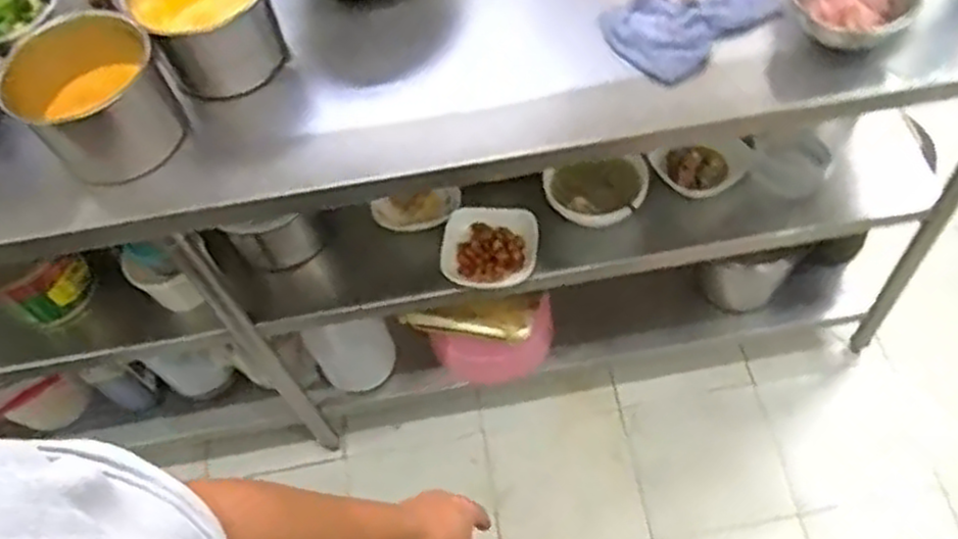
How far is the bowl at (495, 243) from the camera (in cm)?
130.2
